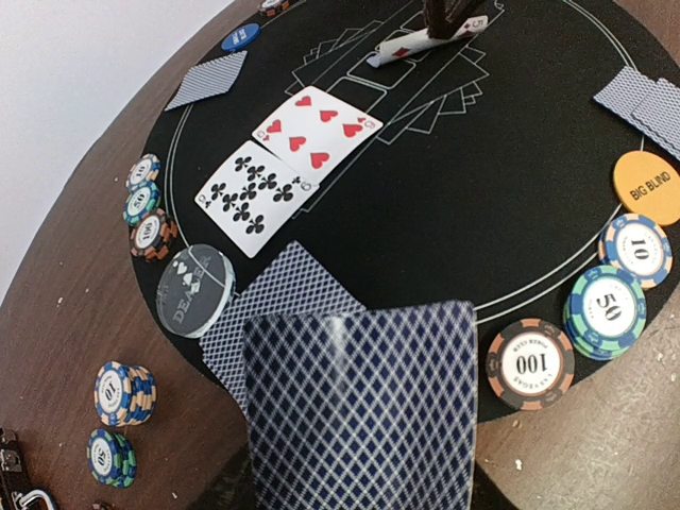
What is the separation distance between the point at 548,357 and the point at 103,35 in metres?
0.543

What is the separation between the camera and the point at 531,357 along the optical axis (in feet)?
0.445

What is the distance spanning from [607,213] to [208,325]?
231 mm

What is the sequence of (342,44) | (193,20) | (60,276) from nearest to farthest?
(342,44) < (60,276) < (193,20)

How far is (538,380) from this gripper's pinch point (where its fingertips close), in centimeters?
8.7

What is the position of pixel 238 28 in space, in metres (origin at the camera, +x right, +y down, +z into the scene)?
(-0.134, -0.287, 0.353)

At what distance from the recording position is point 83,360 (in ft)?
0.778

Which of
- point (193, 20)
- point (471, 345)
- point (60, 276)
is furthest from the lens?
point (193, 20)

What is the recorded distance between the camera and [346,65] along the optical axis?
25.6cm

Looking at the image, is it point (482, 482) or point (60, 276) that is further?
point (60, 276)

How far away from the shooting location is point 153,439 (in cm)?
19.0

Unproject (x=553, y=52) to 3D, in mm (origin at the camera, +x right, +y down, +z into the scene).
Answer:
(150, -157, 203)

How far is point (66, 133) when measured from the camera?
1.123 ft

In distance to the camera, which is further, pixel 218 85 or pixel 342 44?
pixel 218 85

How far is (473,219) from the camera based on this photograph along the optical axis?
177 mm

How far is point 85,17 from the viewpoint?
27.9 cm

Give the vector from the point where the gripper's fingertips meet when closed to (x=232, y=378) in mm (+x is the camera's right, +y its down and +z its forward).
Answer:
(-66, 9, 90)

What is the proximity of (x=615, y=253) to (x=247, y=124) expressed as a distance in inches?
10.50

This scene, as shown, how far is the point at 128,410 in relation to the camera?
0.592ft

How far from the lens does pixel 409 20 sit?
0.260 metres

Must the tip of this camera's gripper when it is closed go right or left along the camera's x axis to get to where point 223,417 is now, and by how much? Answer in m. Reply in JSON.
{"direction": "left", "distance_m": 0.072}

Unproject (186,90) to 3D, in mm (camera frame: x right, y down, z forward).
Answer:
(-172, -184, 321)

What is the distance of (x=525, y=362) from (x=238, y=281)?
6.35 inches

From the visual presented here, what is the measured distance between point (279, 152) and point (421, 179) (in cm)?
10.2

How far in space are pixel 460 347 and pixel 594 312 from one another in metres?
0.111

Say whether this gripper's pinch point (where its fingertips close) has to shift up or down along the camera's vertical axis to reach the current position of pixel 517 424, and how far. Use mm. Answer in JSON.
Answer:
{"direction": "down", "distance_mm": 18}

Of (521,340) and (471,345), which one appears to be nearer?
(471,345)
